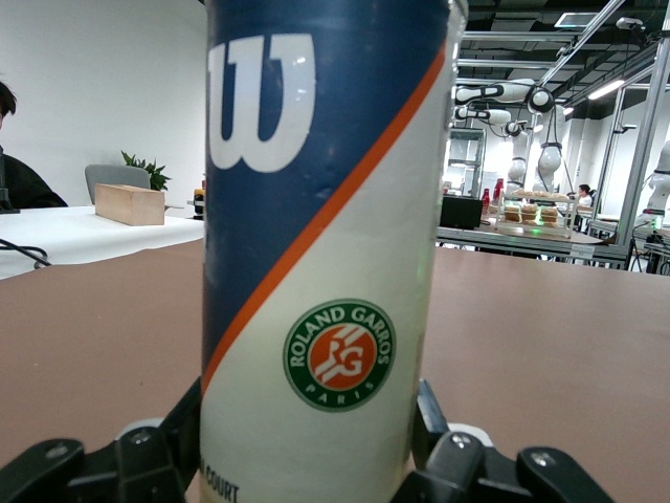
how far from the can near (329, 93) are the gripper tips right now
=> ~0.124 meters.
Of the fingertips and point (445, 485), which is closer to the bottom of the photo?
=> Point (445, 485).
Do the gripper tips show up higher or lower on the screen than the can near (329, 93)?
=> Lower.
